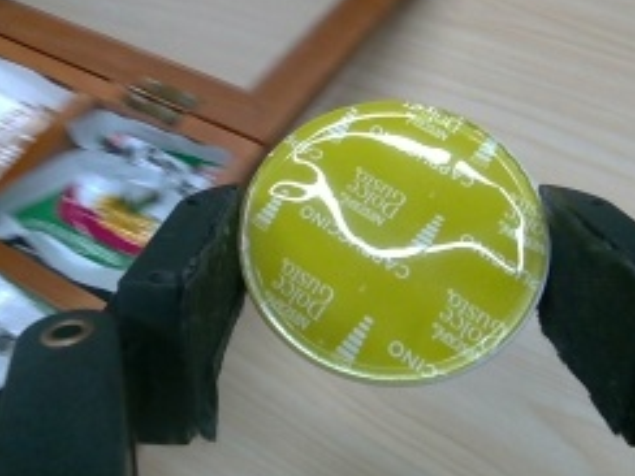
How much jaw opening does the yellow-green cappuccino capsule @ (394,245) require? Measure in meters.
Around 0.049 meters

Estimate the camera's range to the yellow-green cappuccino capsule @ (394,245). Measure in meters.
Around 0.088 meters

